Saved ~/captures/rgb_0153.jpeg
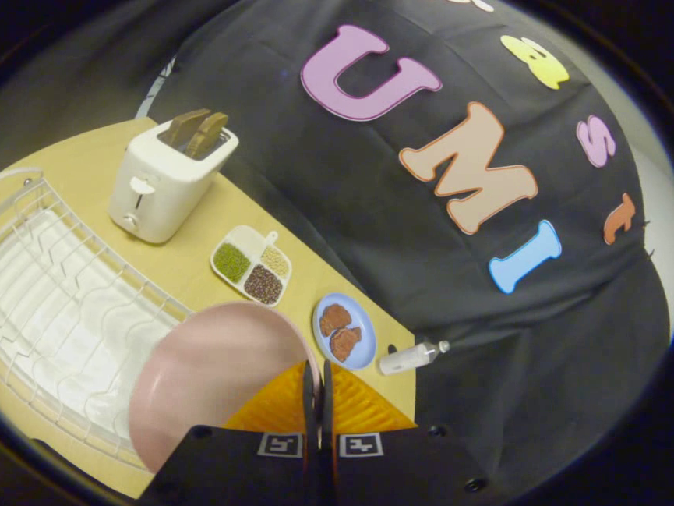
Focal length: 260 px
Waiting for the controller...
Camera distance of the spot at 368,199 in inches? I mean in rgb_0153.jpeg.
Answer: 27.1 inches
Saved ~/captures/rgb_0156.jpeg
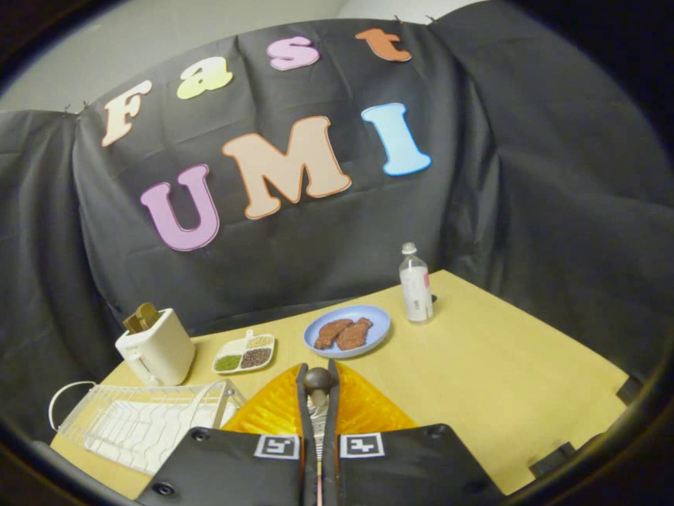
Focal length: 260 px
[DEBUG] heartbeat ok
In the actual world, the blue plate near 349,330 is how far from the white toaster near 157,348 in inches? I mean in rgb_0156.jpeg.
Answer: 18.2 inches
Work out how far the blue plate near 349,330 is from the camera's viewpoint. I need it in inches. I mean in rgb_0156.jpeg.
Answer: 22.3 inches
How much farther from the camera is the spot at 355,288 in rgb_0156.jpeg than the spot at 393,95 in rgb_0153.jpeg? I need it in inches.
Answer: 14.2 inches
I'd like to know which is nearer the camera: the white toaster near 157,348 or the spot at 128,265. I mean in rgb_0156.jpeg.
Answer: The white toaster near 157,348
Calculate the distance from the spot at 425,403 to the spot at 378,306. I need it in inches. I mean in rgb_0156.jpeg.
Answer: 12.4 inches
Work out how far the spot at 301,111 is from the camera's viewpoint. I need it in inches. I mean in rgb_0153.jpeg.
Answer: 22.5 inches
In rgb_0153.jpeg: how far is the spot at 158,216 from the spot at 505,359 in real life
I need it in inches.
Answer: 49.0 inches
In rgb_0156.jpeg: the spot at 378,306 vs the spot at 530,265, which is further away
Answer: The spot at 530,265
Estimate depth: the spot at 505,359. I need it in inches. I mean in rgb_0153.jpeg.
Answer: 32.0 inches
